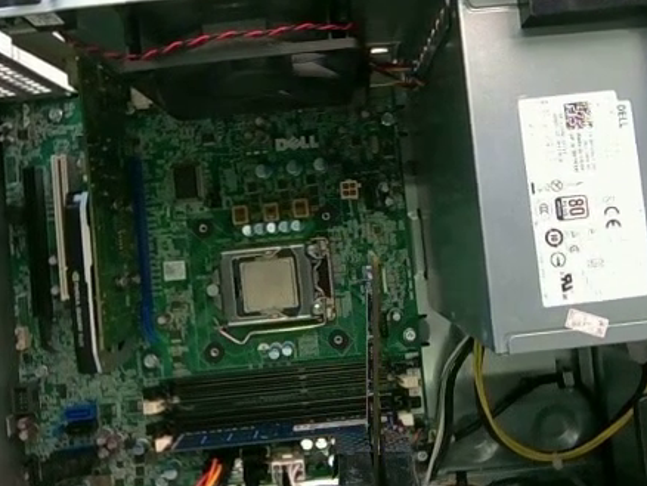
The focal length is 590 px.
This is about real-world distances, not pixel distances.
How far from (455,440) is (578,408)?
0.080 metres

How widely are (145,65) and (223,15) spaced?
0.035m

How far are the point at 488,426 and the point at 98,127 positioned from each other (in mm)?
268

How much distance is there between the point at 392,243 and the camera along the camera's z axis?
0.358m

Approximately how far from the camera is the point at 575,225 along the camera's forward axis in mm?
215

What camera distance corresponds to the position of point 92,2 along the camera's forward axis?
20.1 centimetres

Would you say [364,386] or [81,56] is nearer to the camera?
[81,56]

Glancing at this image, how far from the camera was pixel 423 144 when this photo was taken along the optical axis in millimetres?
323

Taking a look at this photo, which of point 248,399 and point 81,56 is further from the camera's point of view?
point 248,399

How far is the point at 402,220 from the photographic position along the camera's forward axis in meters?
0.358

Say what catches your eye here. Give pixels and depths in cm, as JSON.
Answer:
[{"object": "grey box", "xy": [575, 191], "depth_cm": 21.5}, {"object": "processor socket", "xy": [272, 284], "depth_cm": 35.2}]

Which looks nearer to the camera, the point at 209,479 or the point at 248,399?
the point at 209,479

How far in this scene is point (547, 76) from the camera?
0.215m

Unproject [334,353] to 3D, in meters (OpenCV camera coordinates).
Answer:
(0.007, 0.066, 0.357)

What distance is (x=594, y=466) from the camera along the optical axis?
359 millimetres

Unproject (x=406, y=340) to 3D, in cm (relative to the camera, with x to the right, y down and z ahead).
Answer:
(5.0, 5.8, 35.6)

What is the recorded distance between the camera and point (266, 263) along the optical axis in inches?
13.88

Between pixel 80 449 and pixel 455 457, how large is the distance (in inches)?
8.75
